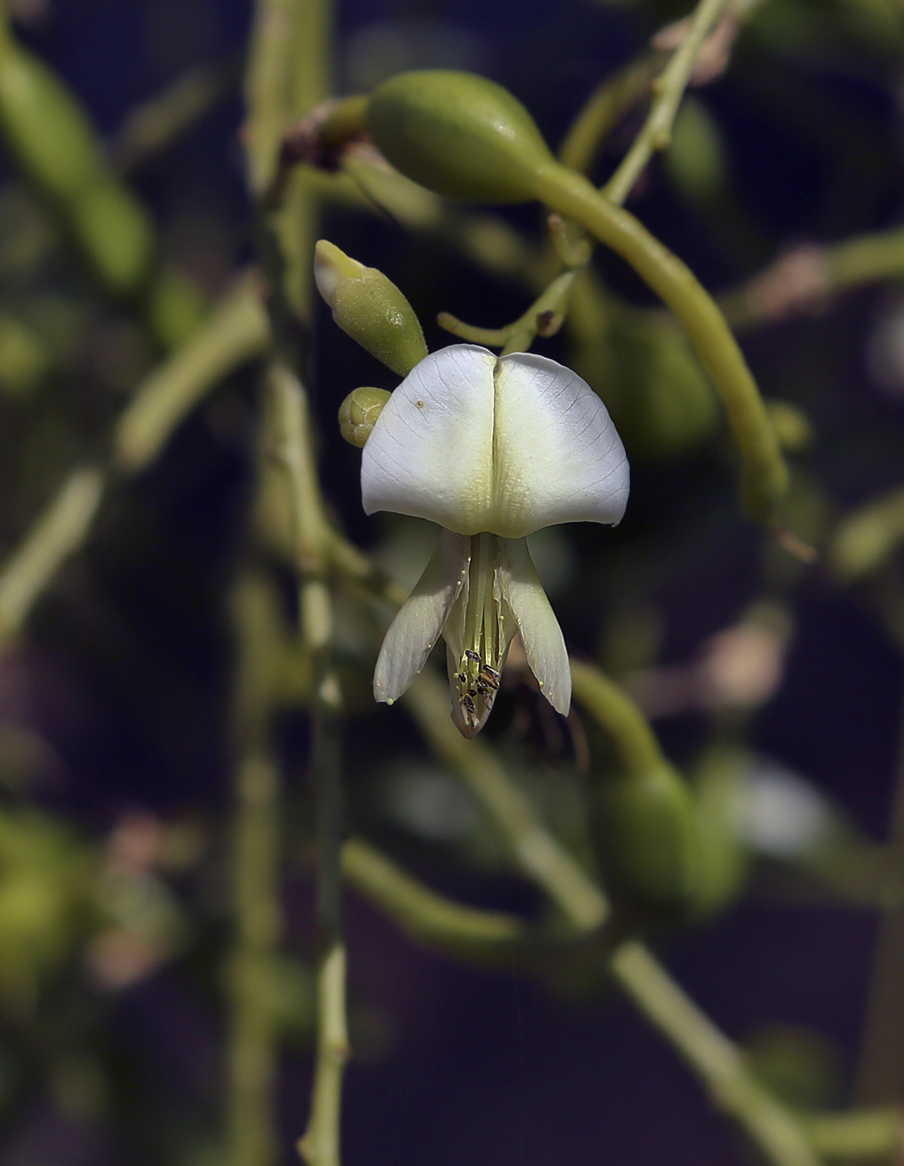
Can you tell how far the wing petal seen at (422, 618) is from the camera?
The wing petal seen at (422, 618) sits about 0.07 meters away.
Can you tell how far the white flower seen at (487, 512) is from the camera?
The white flower seen at (487, 512) sits about 0.07 meters away.
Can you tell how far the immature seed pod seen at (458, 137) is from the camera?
The immature seed pod seen at (458, 137) sits about 0.07 meters away.
